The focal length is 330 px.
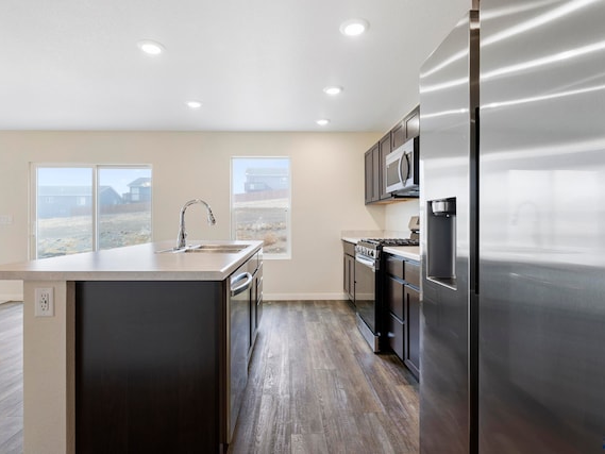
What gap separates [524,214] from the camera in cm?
80

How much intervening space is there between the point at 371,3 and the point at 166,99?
2.44 m

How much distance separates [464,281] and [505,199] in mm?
338

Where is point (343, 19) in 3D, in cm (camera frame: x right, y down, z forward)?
(28, -139, 220)

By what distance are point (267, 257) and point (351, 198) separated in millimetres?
1532

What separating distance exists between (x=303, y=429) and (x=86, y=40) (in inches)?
120

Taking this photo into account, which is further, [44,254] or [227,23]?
[44,254]

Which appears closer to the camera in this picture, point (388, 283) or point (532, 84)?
point (532, 84)

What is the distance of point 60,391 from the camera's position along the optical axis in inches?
50.6

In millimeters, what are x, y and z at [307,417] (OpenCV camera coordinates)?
(29, 1097, 1886)

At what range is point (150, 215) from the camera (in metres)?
4.82

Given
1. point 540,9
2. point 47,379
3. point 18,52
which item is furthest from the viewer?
point 18,52

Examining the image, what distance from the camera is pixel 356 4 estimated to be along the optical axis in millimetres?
2055

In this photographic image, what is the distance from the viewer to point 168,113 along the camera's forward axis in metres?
3.99

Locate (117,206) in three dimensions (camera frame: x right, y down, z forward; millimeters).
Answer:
(-2779, -304, 4851)

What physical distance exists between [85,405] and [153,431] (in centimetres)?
30

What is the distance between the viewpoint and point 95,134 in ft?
15.5

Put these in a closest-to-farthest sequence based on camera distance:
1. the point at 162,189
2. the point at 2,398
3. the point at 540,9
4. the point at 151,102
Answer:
the point at 540,9, the point at 2,398, the point at 151,102, the point at 162,189

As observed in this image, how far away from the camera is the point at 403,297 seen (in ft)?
7.84

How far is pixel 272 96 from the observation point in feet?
11.3

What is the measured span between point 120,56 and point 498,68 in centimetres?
284

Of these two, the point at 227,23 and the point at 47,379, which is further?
the point at 227,23

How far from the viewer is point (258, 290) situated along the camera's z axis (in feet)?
9.95
